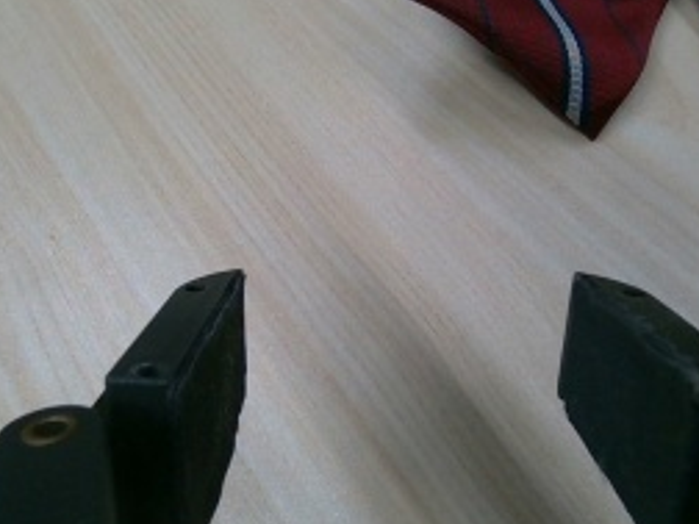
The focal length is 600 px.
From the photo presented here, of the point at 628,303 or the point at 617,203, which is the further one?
the point at 617,203

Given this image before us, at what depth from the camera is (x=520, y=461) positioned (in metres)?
0.13

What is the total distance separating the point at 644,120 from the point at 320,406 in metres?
0.10

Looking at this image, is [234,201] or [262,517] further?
[234,201]

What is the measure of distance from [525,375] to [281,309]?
0.06m

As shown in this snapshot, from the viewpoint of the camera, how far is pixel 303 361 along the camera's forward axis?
0.14 metres

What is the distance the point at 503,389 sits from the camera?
134 millimetres

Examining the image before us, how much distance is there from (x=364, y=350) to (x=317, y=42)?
8.7cm

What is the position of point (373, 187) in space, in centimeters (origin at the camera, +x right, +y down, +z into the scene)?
(0.6, -1.9, 15.3)

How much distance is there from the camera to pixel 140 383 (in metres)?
0.07

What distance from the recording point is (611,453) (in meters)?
0.09

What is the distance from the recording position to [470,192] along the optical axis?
14.9cm

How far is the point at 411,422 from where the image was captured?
0.442 ft

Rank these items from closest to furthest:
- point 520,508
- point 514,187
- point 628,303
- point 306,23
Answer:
1. point 628,303
2. point 520,508
3. point 514,187
4. point 306,23

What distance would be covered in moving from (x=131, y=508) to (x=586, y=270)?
0.359 feet

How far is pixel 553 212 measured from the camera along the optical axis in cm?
14.4

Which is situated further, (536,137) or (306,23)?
(306,23)

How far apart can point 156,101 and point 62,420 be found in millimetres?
123

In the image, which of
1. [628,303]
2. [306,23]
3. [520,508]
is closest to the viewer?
[628,303]

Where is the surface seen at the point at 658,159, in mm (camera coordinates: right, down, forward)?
(74, -25, 144)

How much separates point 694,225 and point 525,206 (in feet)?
0.12

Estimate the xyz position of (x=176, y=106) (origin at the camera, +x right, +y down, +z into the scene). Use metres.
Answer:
(-0.049, -0.044, 0.169)

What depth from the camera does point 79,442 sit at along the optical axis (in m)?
0.06
